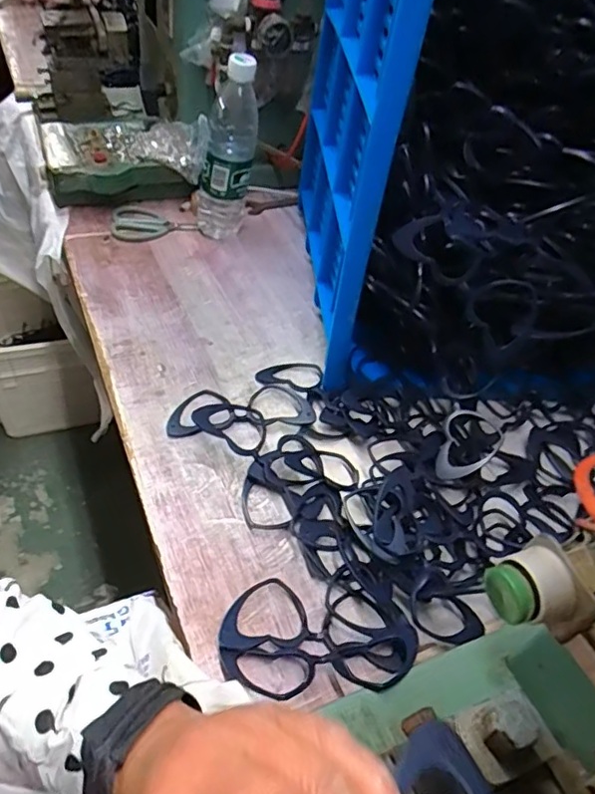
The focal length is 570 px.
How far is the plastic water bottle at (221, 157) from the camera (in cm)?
76.0
